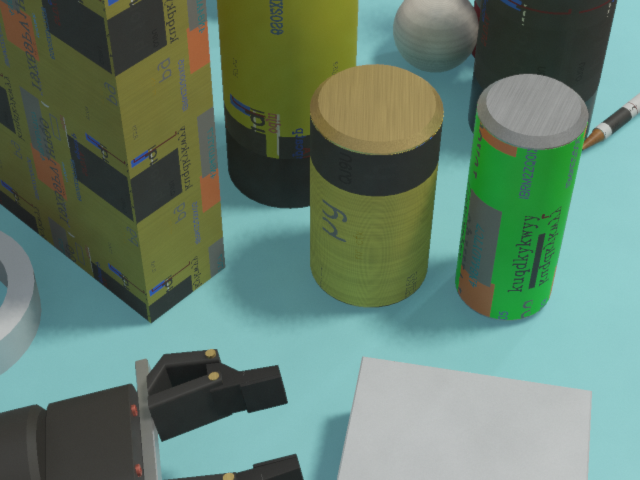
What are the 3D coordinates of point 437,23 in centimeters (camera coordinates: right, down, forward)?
(7.3, -13.5, 78.4)

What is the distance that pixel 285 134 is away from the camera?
2.283 feet

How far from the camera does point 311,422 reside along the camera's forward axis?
636 millimetres

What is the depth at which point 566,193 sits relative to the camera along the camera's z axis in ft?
2.027

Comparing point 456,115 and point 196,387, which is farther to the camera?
point 456,115

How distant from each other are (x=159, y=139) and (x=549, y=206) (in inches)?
7.55

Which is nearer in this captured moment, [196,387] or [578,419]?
[196,387]

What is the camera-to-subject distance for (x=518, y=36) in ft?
2.311

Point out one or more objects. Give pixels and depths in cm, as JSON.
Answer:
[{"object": "ball", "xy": [435, 33], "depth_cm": 78.5}]

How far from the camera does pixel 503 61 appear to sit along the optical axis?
723 mm

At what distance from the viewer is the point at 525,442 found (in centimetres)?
57.5

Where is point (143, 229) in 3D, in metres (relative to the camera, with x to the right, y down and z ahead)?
(-0.088, -0.005, 0.628)

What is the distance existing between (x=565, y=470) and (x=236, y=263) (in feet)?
0.760

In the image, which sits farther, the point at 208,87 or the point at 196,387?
the point at 208,87

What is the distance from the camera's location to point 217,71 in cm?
82.4

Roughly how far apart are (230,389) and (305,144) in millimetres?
199

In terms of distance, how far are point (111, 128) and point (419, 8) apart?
0.904ft

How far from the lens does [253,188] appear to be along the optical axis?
0.735 meters
